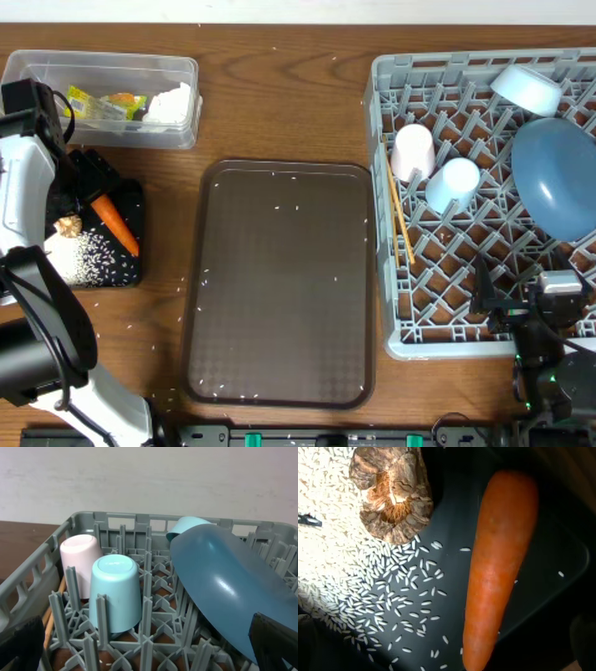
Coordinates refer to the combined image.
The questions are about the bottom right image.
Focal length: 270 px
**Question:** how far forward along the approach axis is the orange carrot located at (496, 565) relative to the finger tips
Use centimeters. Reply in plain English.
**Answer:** Counting only the direction the gripper points, the orange carrot located at (496, 565) is ahead of the jaw tips by 5.1 cm.

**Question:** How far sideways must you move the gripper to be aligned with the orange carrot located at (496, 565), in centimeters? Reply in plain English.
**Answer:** The arm's lateral step to align the jaws with the orange carrot located at (496, 565) is 2.9 cm to the right.

